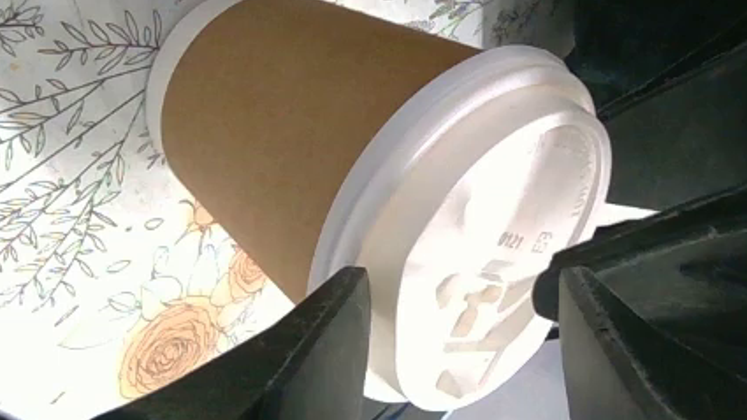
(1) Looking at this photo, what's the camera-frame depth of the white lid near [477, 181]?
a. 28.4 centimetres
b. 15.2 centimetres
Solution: b
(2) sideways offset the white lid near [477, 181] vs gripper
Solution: right: 0.2 centimetres
